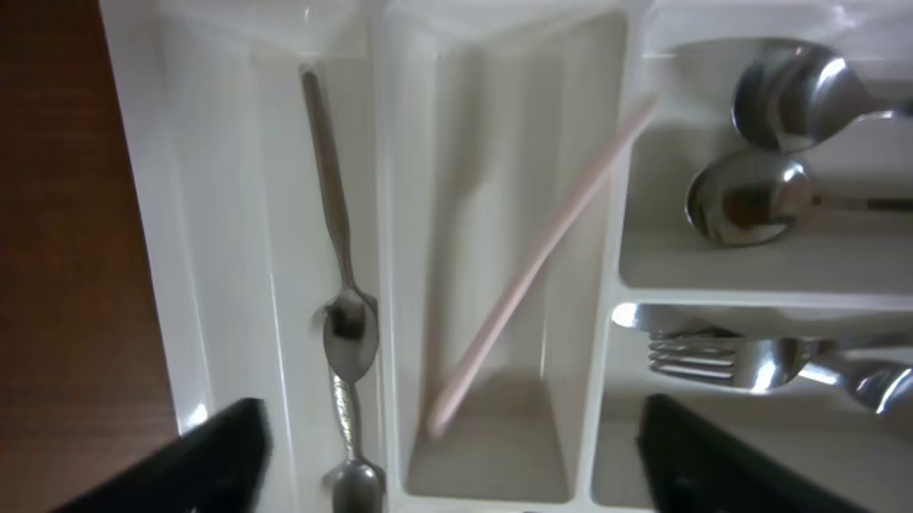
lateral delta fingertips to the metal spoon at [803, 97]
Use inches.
5.5 right
